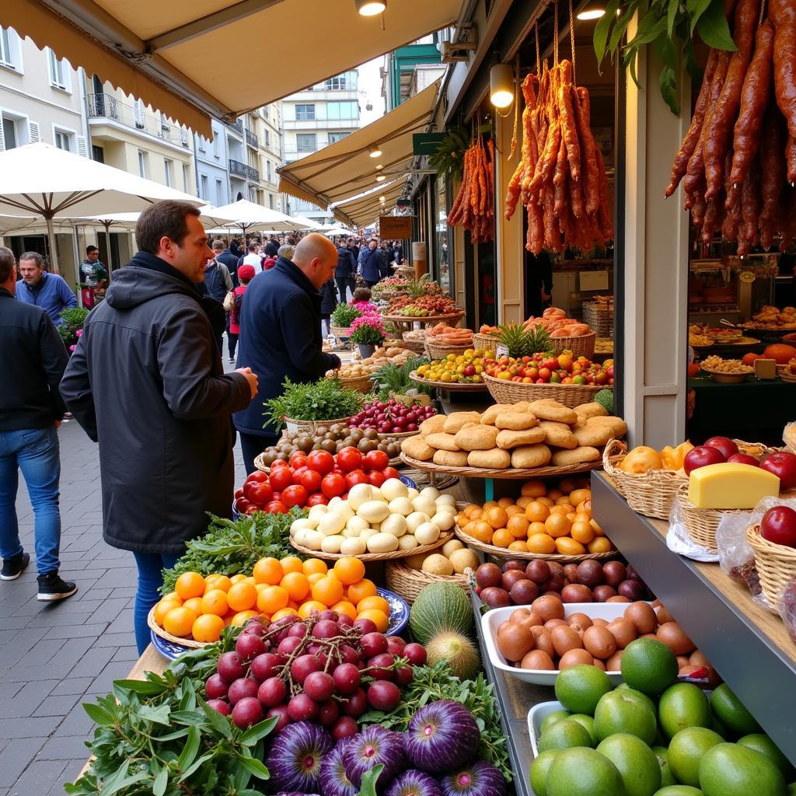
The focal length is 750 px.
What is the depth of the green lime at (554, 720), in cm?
195.1
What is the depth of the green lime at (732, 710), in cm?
178.4
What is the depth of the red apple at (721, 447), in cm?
225.8
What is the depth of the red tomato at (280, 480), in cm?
383.6
